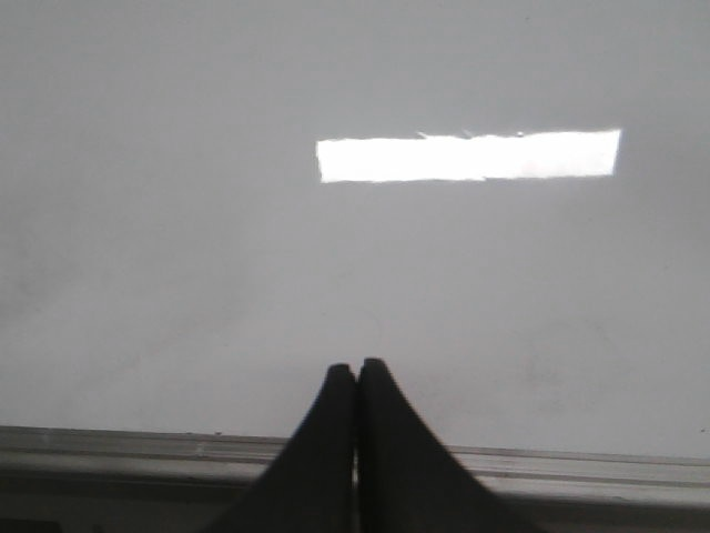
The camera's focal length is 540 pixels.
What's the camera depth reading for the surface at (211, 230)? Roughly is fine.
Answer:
Roughly 28 centimeters.
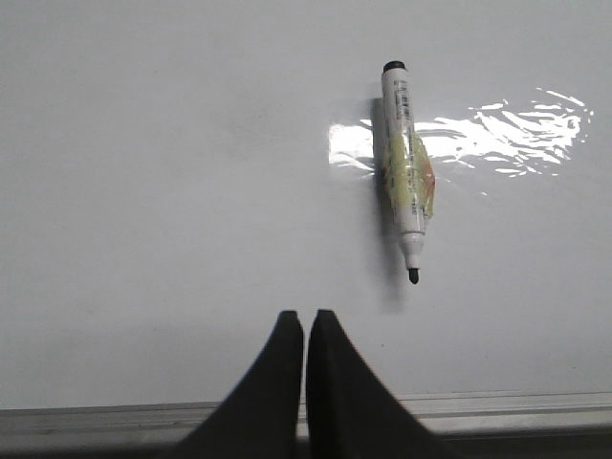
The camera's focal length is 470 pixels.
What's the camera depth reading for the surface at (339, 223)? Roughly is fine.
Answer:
Roughly 27 centimeters.
